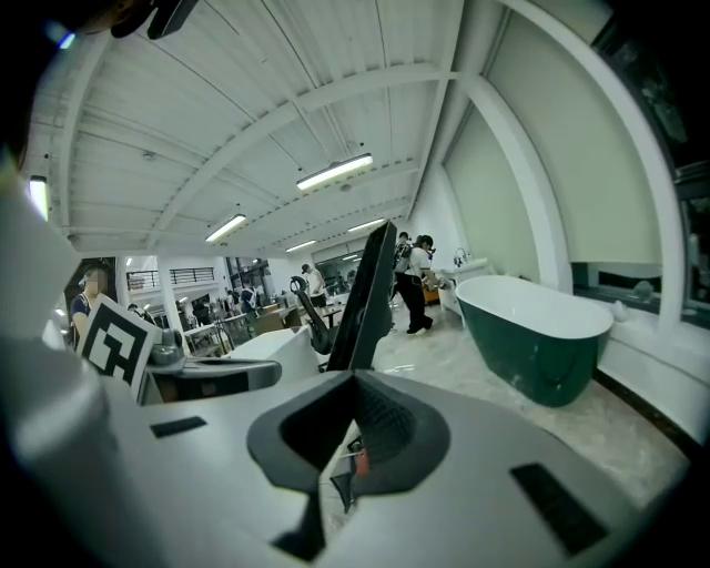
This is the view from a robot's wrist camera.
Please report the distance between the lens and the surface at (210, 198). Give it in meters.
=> around 2.08 m
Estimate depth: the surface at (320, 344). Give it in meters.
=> around 1.57 m
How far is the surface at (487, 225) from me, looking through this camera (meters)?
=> around 1.77 m
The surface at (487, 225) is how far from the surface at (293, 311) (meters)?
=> around 3.49 m
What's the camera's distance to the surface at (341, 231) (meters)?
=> around 4.50 m
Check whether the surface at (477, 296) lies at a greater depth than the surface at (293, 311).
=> nope
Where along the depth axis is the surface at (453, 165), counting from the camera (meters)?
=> around 2.07 m
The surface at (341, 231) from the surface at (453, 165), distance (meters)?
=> around 3.12 m
